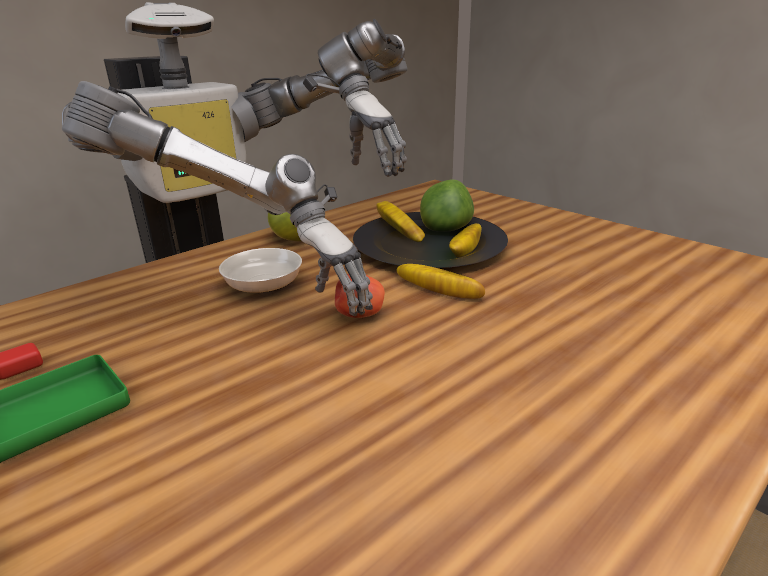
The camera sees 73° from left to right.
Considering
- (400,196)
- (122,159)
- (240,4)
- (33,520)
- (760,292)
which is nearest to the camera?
(33,520)

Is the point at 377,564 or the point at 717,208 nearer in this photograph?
the point at 377,564

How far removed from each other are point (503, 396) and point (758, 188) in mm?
2487

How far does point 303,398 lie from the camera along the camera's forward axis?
0.807 m

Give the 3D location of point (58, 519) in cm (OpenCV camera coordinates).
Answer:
(-38.5, 27.4, 61.5)

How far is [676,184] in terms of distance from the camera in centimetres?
281.1

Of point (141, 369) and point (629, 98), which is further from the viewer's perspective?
point (629, 98)

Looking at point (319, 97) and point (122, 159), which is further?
point (319, 97)

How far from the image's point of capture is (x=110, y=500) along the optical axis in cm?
63.9

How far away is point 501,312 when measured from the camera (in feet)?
3.396

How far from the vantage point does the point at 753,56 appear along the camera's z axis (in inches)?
94.35

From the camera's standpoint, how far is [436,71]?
3.617 meters

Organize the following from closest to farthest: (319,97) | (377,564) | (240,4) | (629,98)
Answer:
(377,564) → (319,97) → (240,4) → (629,98)

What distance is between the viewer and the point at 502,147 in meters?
3.537

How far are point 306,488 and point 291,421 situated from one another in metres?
0.130

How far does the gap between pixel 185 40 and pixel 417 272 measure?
1999 mm

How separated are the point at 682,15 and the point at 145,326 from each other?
9.296 feet

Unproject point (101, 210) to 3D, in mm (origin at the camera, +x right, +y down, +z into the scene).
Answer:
(-1313, -360, 2421)

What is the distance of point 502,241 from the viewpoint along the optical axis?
131.7 cm

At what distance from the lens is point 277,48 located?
9.064 feet

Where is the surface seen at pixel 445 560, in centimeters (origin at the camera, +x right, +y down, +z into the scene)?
(6.6, 29.2, 55.8)

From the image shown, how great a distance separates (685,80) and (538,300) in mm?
2233

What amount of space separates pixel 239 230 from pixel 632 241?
2176 millimetres
